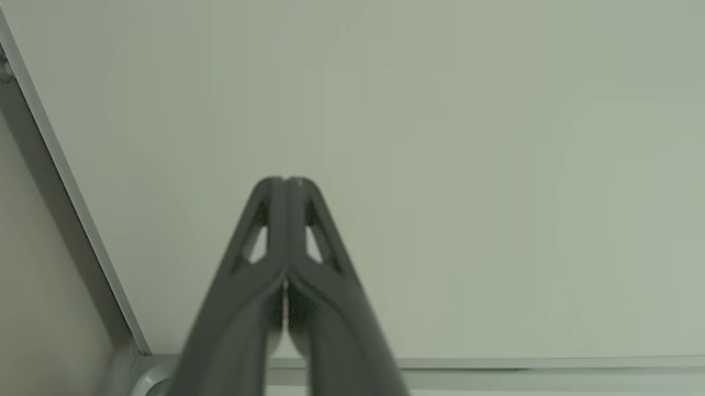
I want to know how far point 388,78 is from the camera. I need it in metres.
0.628
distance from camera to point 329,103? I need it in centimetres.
64.8
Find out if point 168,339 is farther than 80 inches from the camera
no
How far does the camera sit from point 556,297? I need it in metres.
0.832
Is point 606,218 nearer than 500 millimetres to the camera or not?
no
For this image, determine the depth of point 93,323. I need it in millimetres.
895
